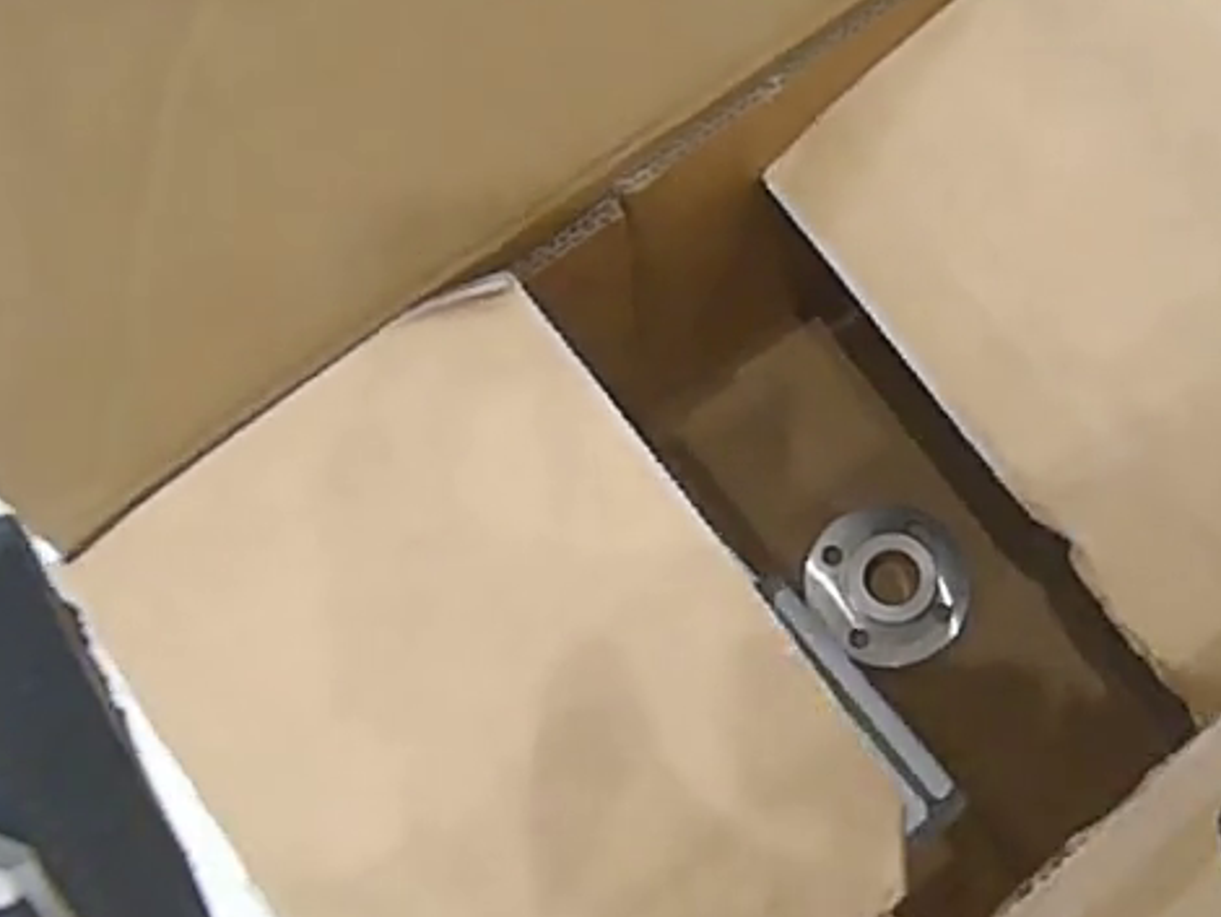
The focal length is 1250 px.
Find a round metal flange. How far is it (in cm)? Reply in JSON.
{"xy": [889, 577], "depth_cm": 42.0}
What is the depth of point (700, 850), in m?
0.252
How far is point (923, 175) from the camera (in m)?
0.312
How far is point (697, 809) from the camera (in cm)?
25.4
